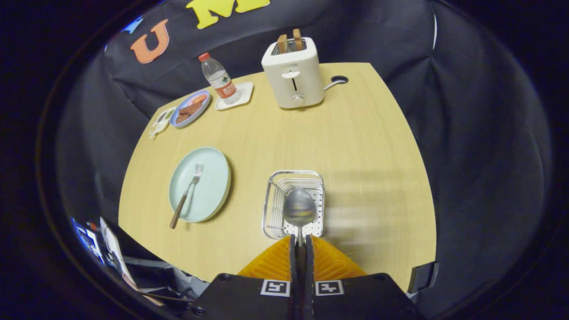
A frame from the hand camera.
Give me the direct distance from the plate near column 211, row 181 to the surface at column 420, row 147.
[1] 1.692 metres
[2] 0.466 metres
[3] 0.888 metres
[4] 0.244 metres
[3]

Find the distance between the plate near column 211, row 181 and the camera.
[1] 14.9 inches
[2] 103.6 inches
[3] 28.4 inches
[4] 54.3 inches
[1]

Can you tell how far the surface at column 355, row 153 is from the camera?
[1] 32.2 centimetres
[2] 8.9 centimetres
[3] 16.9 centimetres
[1]

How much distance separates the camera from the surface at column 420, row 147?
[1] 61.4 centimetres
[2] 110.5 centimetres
[1]

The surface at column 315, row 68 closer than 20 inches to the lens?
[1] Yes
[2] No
[1]

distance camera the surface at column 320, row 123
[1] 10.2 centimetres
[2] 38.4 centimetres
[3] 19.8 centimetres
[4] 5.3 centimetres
[2]

